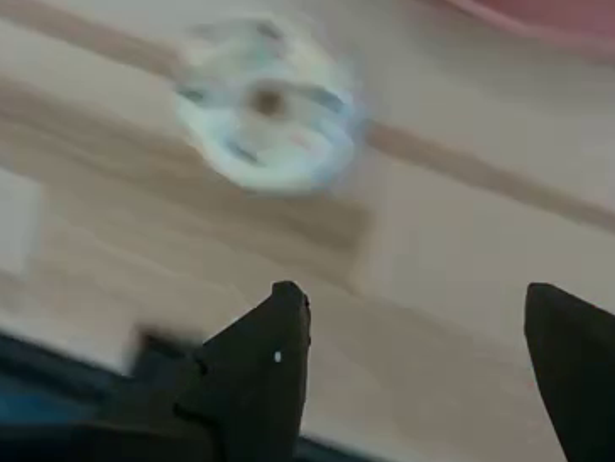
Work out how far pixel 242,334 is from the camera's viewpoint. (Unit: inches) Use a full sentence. Pixel 242,334 sits 3.3 in from the camera.
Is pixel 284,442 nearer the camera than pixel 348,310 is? yes
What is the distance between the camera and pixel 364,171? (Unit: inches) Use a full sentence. Pixel 364,171 lies at roughly 6.2 in from the camera.
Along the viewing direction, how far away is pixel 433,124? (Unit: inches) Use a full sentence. Seen from the camera, pixel 433,124 lies at a depth of 5.9 in.
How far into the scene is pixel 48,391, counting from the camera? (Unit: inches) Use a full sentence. The z-distance from the camera to pixel 48,391 is 7.6 in.
